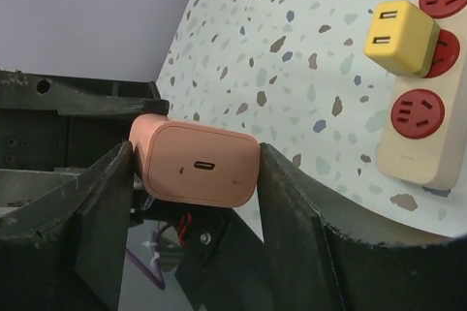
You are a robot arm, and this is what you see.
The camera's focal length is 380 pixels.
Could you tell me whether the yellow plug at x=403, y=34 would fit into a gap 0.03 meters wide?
No
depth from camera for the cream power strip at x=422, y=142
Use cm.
26.0 centimeters
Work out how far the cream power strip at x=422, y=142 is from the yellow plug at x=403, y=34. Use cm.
7.7 centimeters
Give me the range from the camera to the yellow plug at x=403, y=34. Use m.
0.242 meters
